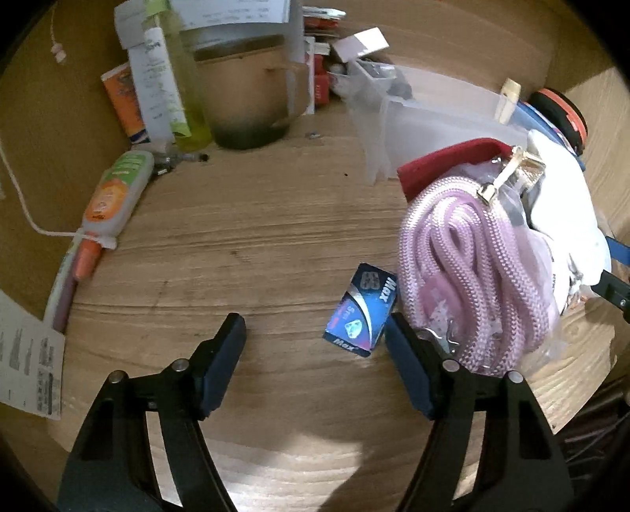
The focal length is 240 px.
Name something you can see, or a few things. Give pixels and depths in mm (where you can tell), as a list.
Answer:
- small blue box (364, 311): 122 mm
- orange-green tube (114, 197): 163 mm
- green bottle (185, 83): 177 mm
- brown mug (244, 91): 173 mm
- coiled pink rope (472, 276)

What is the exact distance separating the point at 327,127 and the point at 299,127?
3.3cm

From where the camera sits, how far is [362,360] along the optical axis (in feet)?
0.385

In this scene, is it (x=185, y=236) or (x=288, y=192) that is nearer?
(x=185, y=236)

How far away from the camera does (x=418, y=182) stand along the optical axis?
12.3 cm

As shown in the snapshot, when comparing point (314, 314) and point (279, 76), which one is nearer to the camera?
point (314, 314)

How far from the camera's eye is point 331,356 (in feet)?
0.392

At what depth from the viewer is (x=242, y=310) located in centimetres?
13.4

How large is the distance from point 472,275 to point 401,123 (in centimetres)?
11.6

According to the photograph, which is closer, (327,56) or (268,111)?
(268,111)

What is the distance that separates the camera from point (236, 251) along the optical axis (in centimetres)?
15.8

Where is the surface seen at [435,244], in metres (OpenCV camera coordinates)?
(0.061, -0.005, 0.113)

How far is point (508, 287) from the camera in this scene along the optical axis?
0.080m

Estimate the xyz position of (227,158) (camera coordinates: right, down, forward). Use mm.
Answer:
(-90, -99, 223)

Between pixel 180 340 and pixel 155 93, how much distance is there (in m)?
0.278

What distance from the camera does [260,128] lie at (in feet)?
0.694

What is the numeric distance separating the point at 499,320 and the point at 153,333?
0.189 meters

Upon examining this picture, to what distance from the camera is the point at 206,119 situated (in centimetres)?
21.2
